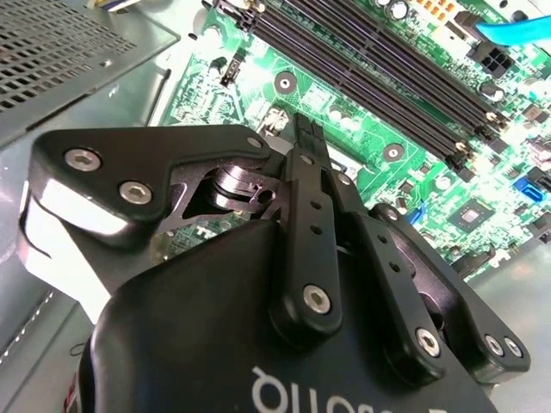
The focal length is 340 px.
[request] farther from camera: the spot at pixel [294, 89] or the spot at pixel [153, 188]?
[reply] That would be the spot at pixel [294, 89].
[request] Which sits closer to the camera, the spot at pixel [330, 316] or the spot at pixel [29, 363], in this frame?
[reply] The closer one is the spot at pixel [330, 316].
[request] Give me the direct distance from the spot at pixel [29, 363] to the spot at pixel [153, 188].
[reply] That's roughly 0.164 m.
